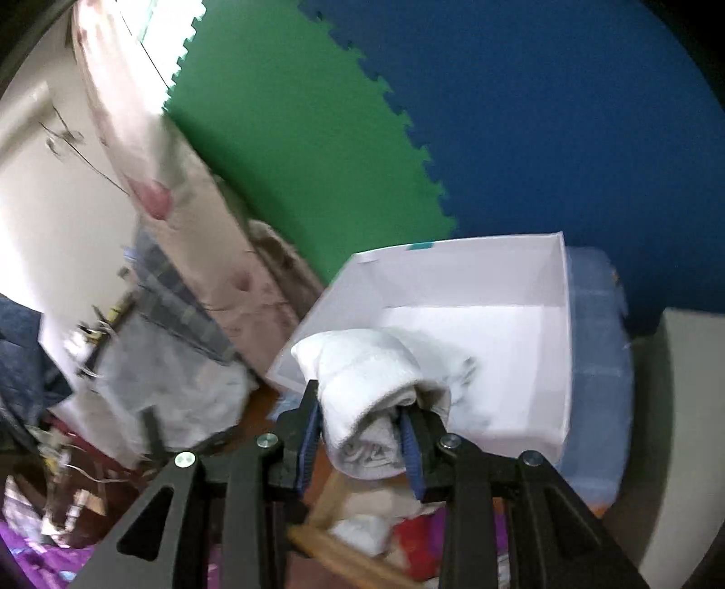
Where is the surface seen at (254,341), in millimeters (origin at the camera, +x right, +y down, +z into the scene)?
(-334, 95, 859)

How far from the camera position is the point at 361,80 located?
1.175 feet

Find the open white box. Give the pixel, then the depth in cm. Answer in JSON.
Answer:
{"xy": [521, 281], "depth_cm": 31.0}

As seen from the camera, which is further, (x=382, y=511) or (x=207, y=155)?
(x=207, y=155)

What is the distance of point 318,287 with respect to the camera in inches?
34.69

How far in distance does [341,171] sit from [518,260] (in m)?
0.434

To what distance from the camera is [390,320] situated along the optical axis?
448 millimetres

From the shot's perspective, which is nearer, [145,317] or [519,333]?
[519,333]

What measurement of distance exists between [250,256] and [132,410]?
2.992 feet

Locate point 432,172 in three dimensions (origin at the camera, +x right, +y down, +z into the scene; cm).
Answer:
(13.9, -26.0, 45.8)

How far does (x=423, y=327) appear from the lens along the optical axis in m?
0.405

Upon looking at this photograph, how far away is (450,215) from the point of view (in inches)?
20.14

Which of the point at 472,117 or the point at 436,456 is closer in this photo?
the point at 436,456

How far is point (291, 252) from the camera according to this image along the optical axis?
2.847ft

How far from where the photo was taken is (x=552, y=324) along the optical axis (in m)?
0.292

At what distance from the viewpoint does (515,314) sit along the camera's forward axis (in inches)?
13.17

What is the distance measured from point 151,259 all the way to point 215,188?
0.503 m

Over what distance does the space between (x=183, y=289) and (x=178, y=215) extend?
1.302ft
